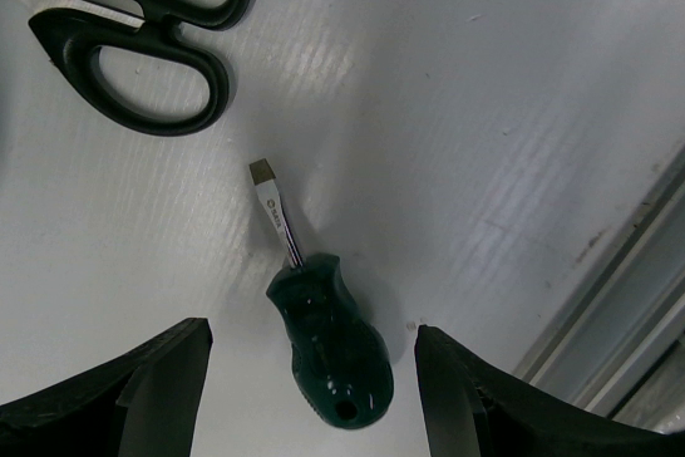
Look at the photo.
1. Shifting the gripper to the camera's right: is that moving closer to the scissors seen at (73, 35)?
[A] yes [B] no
B
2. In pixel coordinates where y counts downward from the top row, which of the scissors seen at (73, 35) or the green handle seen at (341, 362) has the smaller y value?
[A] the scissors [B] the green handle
A
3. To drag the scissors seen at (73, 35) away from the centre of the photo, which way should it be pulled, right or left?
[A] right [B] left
B
